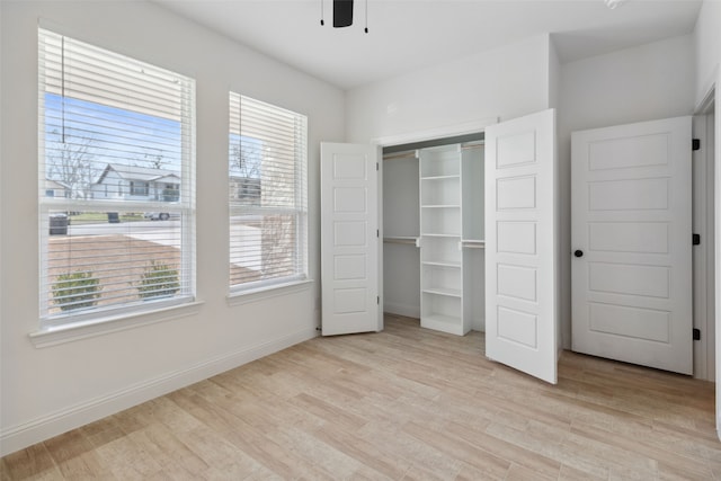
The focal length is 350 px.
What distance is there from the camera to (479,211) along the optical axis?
4309 millimetres

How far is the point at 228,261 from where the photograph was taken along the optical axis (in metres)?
3.16

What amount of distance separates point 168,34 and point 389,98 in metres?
2.28

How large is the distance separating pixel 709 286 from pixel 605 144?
4.78ft

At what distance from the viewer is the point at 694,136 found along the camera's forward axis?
296 centimetres

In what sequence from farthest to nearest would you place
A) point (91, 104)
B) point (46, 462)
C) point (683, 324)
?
point (683, 324) > point (91, 104) > point (46, 462)

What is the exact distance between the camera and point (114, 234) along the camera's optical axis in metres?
2.47

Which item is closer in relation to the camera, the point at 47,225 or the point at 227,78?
the point at 47,225

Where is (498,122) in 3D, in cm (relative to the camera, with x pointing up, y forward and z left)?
(112, 333, -131)

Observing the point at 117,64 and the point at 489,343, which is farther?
the point at 489,343

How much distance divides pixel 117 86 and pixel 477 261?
12.8 ft

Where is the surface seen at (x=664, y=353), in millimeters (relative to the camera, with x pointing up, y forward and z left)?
(-990, 3094, -2668)

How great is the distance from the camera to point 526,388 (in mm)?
2773

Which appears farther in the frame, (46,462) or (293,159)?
(293,159)

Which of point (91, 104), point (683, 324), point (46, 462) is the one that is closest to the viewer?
point (46, 462)

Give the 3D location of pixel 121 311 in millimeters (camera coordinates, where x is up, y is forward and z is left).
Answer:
(-506, 2512, 1708)

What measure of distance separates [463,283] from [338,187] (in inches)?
72.3

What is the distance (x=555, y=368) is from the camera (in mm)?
2770

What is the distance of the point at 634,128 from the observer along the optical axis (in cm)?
315

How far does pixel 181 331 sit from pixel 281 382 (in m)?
0.89

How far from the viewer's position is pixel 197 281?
116 inches

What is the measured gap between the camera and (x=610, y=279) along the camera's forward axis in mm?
3334

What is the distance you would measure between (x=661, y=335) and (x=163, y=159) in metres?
4.45
